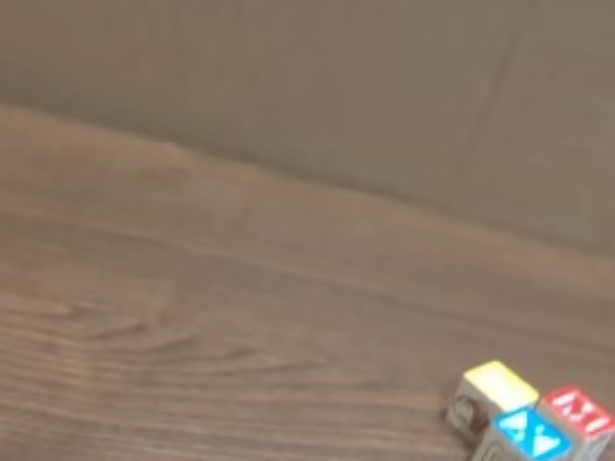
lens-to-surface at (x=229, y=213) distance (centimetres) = 52
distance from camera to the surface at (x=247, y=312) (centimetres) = 42
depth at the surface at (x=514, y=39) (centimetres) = 58
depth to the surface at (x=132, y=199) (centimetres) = 50
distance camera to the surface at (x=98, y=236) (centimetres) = 45
